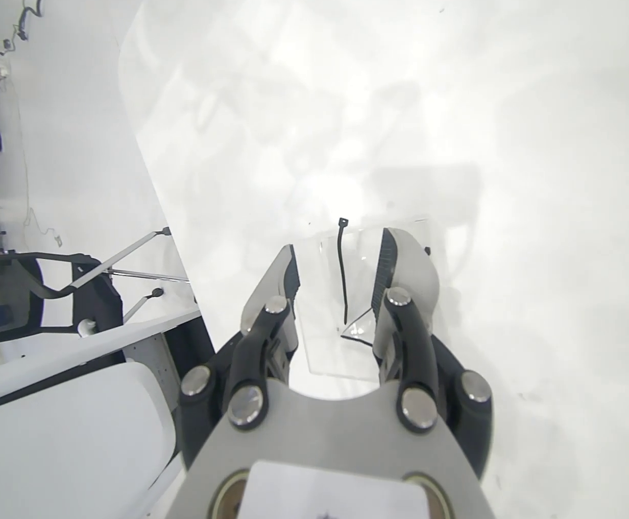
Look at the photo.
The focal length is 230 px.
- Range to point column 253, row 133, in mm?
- ~203 millimetres
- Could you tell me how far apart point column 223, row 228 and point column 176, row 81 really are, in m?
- ~0.161 metres
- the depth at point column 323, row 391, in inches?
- ~8.3 inches
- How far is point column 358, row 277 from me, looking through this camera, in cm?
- ~17.5 centimetres
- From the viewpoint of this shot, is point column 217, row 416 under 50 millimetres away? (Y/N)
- N
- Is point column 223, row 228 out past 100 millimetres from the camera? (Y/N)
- Y
